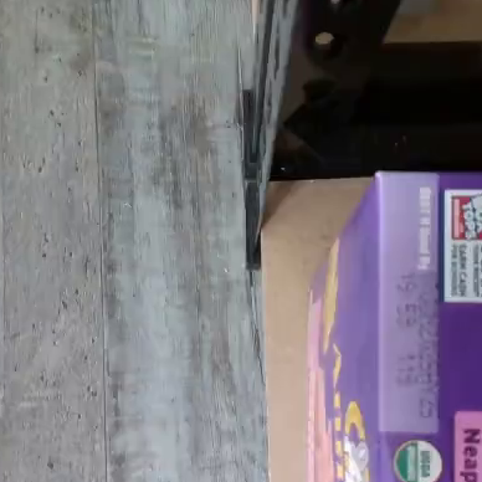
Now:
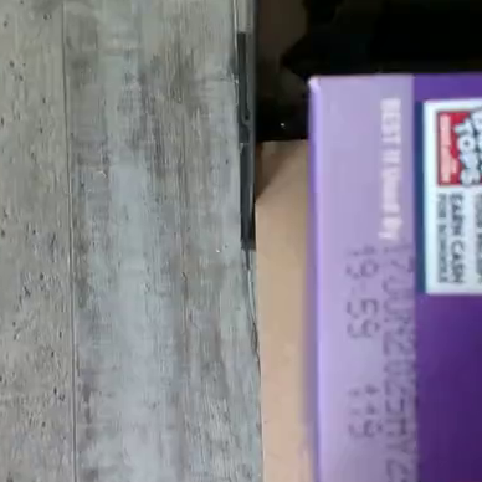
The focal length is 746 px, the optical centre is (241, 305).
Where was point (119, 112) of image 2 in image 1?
[143, 154]
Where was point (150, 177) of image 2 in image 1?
[169, 208]
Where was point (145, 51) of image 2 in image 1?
[165, 103]
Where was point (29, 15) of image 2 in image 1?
[66, 71]
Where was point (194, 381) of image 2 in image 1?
[206, 381]
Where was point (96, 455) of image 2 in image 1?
[123, 443]
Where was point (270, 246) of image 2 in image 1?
[273, 268]
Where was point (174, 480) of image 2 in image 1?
[189, 463]
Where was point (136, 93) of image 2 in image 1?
[156, 138]
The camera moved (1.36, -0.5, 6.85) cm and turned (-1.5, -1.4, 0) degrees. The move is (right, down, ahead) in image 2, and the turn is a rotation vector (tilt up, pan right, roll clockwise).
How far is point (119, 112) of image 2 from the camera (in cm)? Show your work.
Same point in image 1: (143, 154)
Lens distortion: small
With the camera's turn undone = (143, 154) rotated by (1.5, 1.4, 0) degrees = (161, 134)
Shift in x = 161 - 119 = 42 px
Pixels from centre = 161 - 241 = -80 px
Depth = (focal length * move right - pixels from centre * move ahead) / shift = (746 * 1.36 - (-80) * 6.85) / 42 = (1014.56 - (-548)) / 42 = 1562.56 / 42 = 37.2 cm
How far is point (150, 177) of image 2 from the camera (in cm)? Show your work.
Same point in image 1: (169, 208)
Lens distortion: small
With the camera's turn undone = (169, 208) rotated by (1.5, 1.4, 0) degrees = (187, 188)
Shift in x = 187 - 150 = 37 px
Pixels from centre = 187 - 241 = -54 px
Depth = (focal length * move right - pixels from centre * move ahead) / shift = (746 * 1.36 - (-54) * 6.85) / 37 = (1014.56 - (-369.9)) / 37 = 1384.46 / 37 = 37.4 cm
